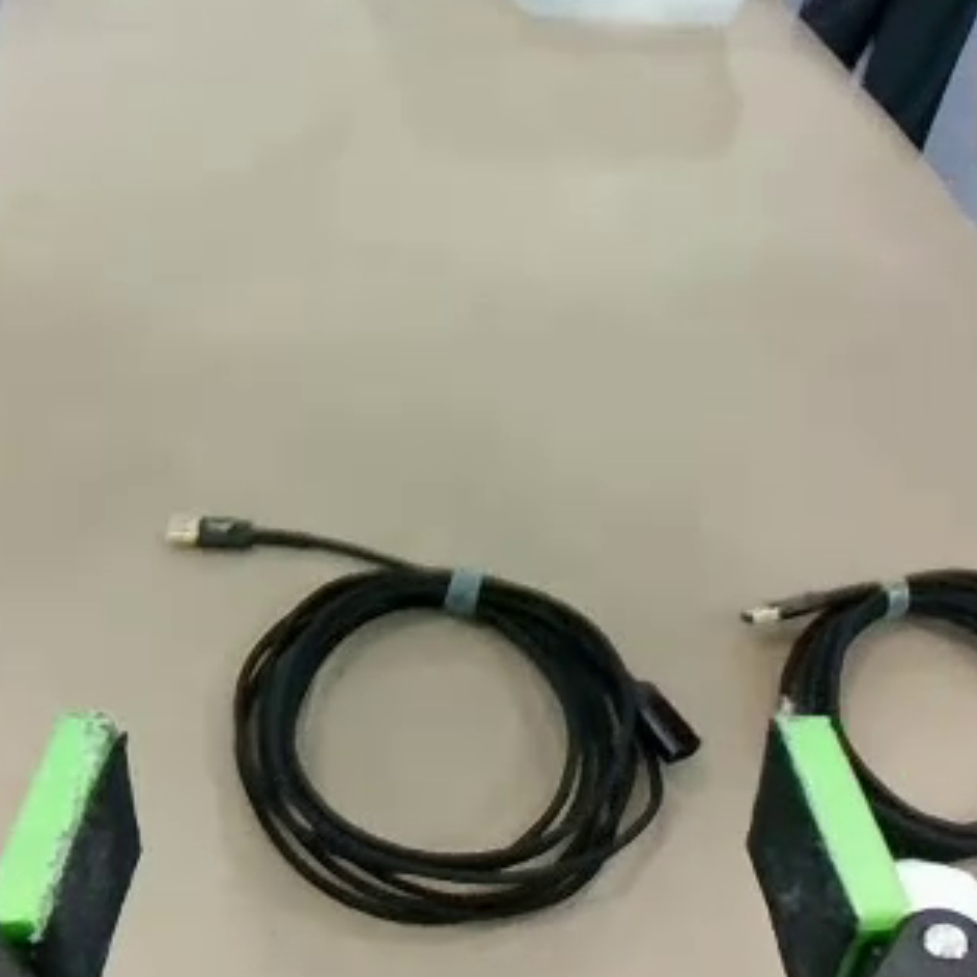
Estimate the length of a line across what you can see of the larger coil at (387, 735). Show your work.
True span: about 16.1 cm
Endpoints: (234, 701), (659, 797)
Span in pixels = sqrt((659 - 234)^2 + (797 - 701)^2) = 436 px
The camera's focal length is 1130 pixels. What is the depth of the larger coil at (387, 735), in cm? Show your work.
Depth = focal length * true span / span in pixels = 1130 * 16.1 / 436 = 41.7 cm
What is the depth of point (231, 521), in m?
0.459
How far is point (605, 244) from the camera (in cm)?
60.1
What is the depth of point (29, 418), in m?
0.496
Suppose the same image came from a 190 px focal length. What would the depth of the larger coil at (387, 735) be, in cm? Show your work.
Depth = focal length * true span / span in pixels = 190 * 16.1 / 436 = 7.0 cm
